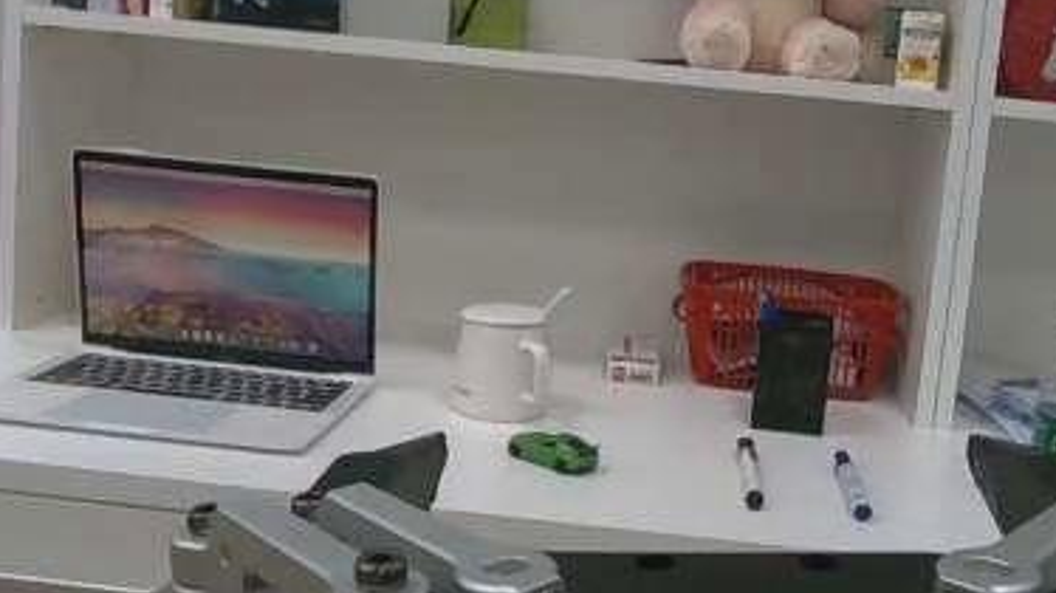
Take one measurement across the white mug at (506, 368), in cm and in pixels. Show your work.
Actual size ≈ 10.7 cm
Edges: (499, 421), (515, 306)
Size in pixels = √((515 - 499)² + (421 - 306)²) = 116 px
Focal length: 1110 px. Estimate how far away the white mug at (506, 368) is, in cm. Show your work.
Distance from the camera = focal length × actual size / size in pixels = 1110 × 10.7 / 116 = 102.4 cm
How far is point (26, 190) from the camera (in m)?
1.16
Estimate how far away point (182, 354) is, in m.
1.10
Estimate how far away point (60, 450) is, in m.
0.85
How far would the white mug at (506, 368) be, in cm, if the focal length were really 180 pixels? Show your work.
Distance from the camera = focal length × actual size / size in pixels = 180 × 10.7 / 116 = 16.6 cm
